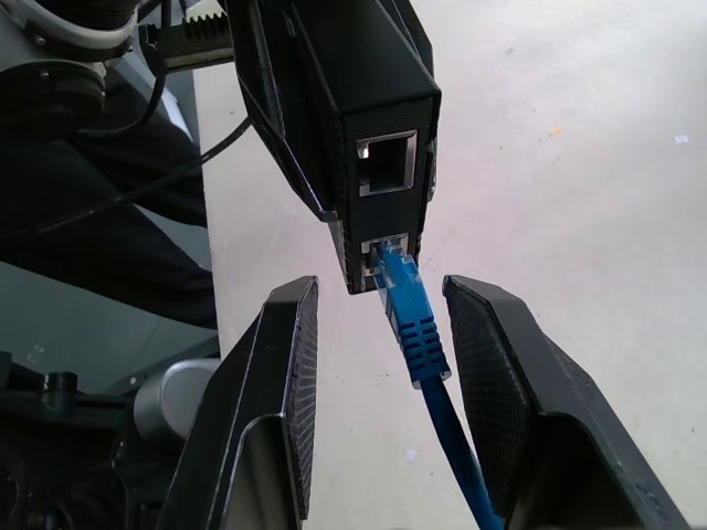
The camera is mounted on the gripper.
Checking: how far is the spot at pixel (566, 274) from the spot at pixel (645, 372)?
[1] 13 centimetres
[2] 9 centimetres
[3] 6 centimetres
3
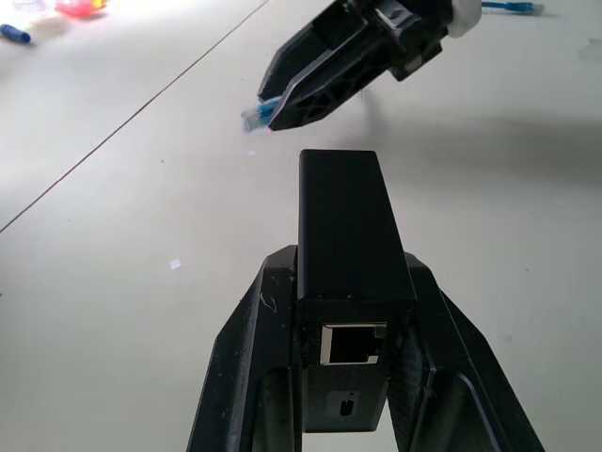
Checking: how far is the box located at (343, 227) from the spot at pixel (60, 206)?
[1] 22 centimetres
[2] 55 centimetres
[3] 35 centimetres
1
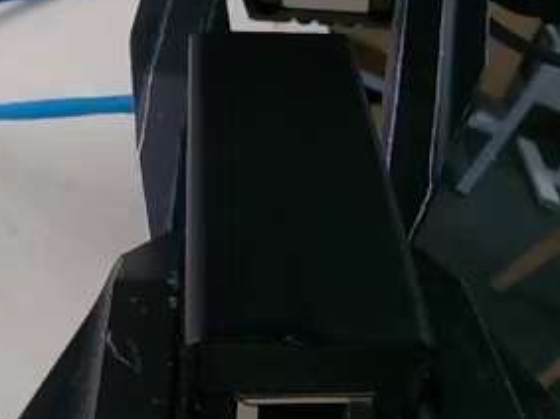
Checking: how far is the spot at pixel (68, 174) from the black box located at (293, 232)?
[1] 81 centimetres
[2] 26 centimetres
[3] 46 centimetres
2
